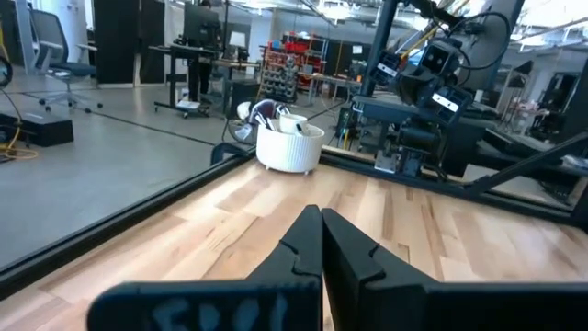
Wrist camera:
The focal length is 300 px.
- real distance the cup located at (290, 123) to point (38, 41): 4.22 m
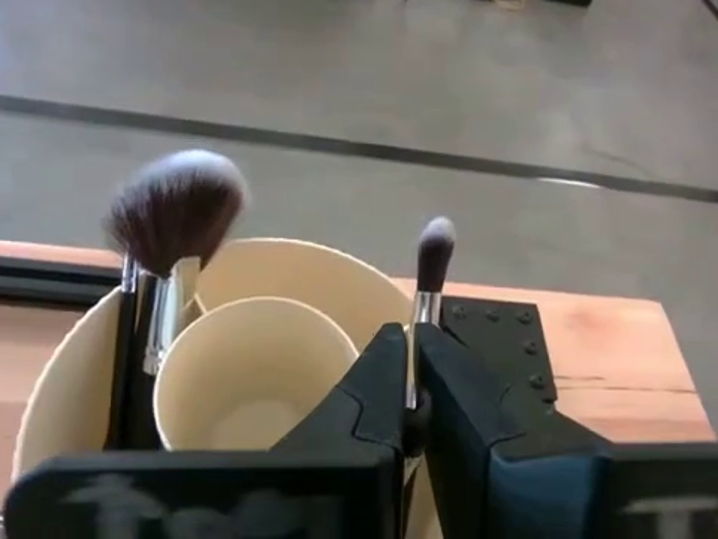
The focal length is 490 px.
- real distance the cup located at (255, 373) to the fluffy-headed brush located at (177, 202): 0.06 m
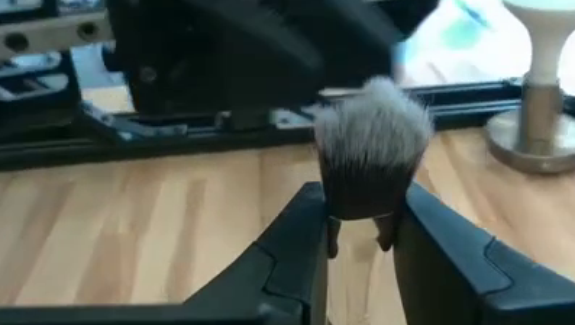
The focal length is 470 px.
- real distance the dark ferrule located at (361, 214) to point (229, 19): 0.06 m
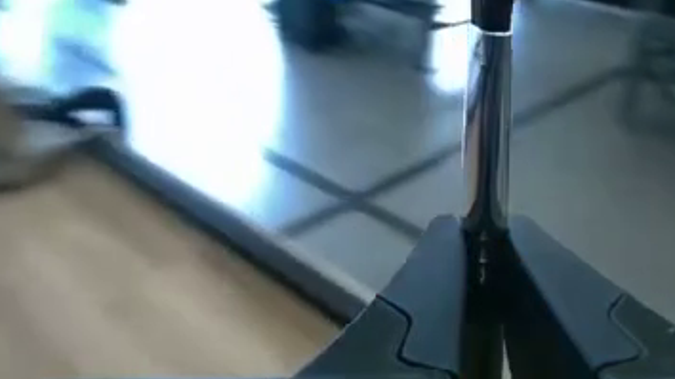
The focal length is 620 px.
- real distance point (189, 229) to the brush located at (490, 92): 0.45 m
